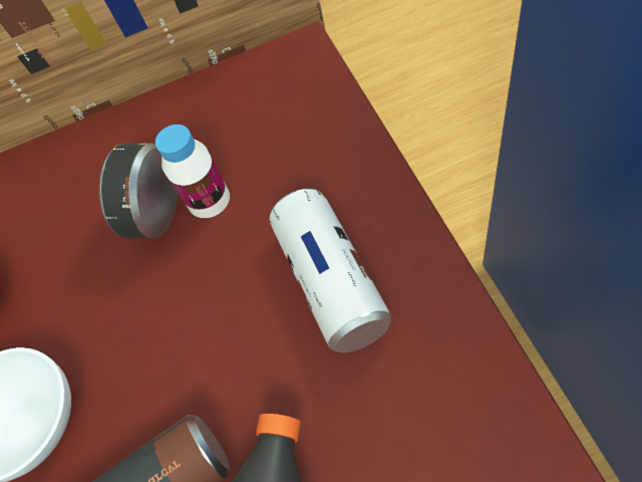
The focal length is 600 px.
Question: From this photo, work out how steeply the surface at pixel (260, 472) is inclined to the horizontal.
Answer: 24 deg

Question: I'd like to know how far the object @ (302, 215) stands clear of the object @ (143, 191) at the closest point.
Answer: 103 mm

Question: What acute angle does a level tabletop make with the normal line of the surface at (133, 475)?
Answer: 81 deg

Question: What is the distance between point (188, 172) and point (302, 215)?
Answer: 107 mm

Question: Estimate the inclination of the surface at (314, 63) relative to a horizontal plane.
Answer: 0 deg

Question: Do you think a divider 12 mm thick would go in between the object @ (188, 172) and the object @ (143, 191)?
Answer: No

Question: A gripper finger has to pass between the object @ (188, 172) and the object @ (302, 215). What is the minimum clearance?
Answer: 63 mm

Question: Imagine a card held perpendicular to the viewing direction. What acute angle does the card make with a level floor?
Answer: 31 deg

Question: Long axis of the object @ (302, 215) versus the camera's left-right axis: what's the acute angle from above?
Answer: 66 deg

